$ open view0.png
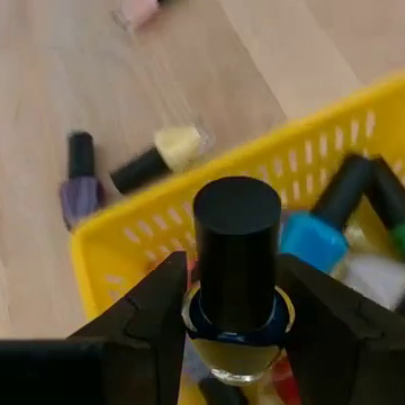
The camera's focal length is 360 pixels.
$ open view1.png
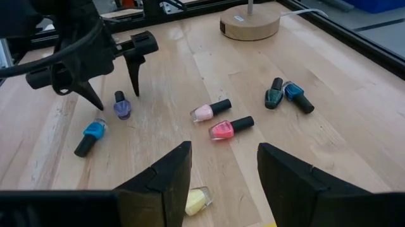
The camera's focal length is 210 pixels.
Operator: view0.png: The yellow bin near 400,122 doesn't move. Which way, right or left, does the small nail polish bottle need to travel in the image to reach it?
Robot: right
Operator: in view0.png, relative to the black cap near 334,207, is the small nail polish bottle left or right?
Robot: left
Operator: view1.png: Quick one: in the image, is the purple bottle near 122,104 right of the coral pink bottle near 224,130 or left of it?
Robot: left
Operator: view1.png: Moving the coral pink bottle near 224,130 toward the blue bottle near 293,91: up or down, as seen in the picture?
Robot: up
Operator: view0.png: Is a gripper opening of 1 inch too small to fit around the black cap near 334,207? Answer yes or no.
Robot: no
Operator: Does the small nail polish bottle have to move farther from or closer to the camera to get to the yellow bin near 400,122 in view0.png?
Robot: farther
